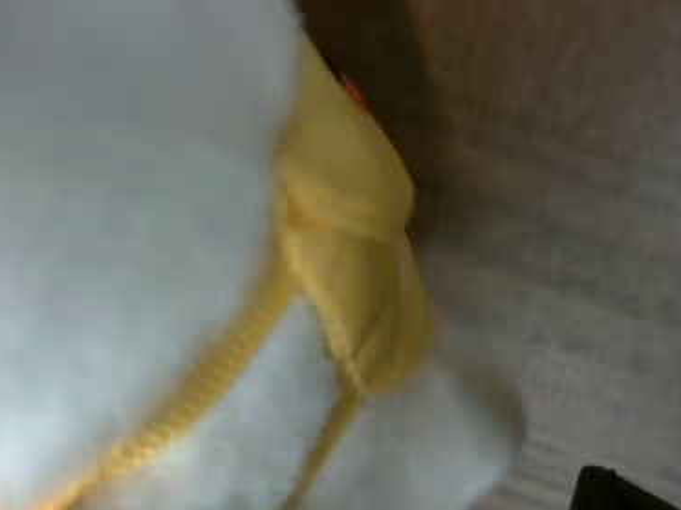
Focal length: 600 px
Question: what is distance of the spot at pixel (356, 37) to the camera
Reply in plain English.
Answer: The image puts the spot at pixel (356, 37) at a depth of 3.7 inches.

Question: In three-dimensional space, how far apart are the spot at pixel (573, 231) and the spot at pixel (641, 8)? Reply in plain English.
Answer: Taking depth into account, the spot at pixel (573, 231) and the spot at pixel (641, 8) are 1.5 inches apart.

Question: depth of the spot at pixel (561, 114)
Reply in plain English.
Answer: The spot at pixel (561, 114) has a depth from the camera of 4.1 inches.

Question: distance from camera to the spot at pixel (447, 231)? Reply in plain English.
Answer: Measured from the camera, the spot at pixel (447, 231) is 4.5 inches away.

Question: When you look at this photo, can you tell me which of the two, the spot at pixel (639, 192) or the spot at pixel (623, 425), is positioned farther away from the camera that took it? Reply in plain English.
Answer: In terms of distance to the camera, between the spot at pixel (639, 192) and the spot at pixel (623, 425) the larger belongs to the spot at pixel (623, 425).

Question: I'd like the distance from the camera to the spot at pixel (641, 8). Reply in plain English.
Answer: In camera coordinates, the spot at pixel (641, 8) has a depth of 3.8 inches.

